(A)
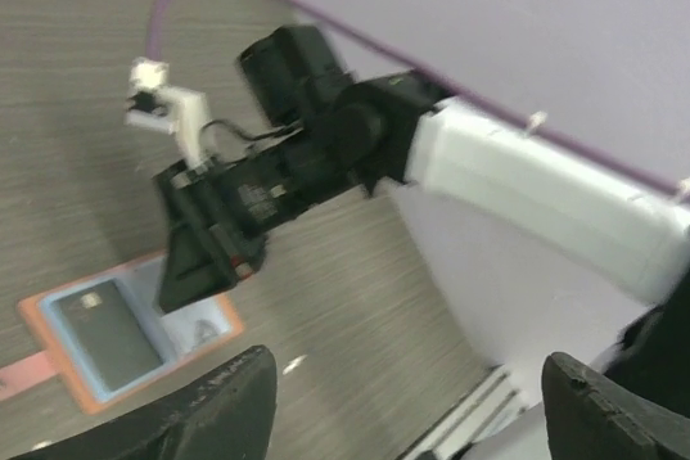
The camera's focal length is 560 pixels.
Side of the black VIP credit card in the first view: left.
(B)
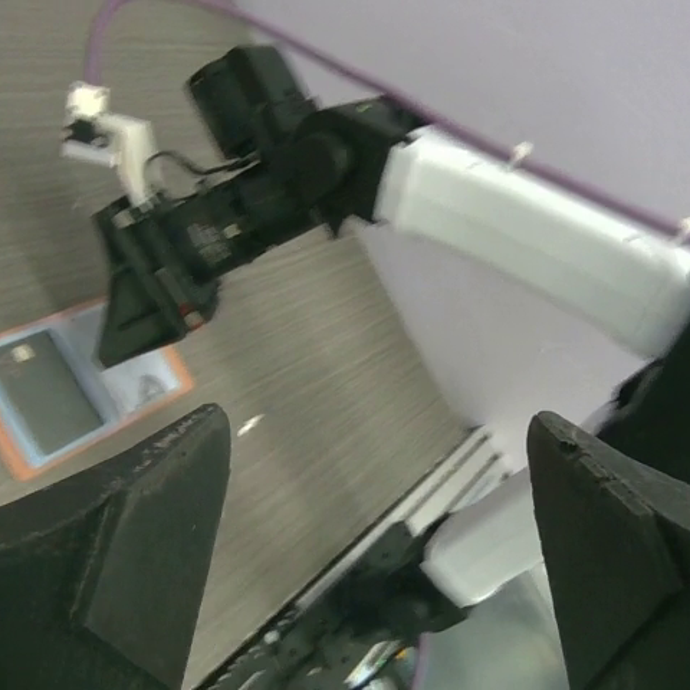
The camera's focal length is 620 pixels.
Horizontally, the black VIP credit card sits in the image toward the left.
